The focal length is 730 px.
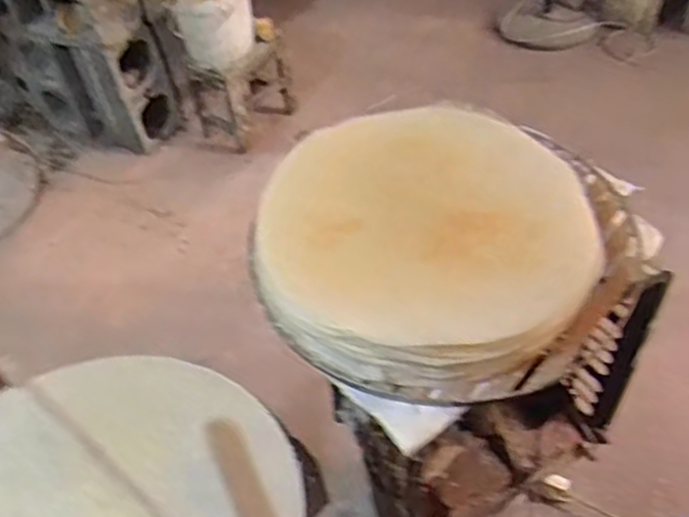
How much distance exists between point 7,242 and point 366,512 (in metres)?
1.466

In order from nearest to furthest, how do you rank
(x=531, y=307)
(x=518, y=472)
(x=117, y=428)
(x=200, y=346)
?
(x=117, y=428) < (x=531, y=307) < (x=518, y=472) < (x=200, y=346)

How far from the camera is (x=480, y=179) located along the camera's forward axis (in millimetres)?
888

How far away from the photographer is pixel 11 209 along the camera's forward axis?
7.879ft

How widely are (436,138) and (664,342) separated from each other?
4.032ft

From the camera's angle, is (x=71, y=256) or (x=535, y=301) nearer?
(x=535, y=301)

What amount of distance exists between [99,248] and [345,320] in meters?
1.641

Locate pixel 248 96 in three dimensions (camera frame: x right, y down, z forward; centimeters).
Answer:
(-34.1, -57.3, 259.3)

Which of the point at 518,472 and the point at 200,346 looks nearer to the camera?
the point at 518,472

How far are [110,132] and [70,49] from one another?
34.5cm

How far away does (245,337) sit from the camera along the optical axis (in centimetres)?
188.7

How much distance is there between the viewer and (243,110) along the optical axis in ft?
8.103

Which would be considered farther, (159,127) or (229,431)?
(159,127)

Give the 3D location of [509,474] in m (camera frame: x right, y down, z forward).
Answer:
(0.254, 0.332, 1.126)

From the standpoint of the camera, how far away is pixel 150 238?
2.263m

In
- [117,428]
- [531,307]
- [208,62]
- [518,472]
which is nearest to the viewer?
[117,428]

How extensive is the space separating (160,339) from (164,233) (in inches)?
16.85

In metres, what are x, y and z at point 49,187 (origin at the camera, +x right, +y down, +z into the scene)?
(-1.002, -0.242, 2.487)

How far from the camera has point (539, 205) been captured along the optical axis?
868mm

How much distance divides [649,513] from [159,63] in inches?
78.34

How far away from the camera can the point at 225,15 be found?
224.5 centimetres

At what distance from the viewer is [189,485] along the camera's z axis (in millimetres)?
653

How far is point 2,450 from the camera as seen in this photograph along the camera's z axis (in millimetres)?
706
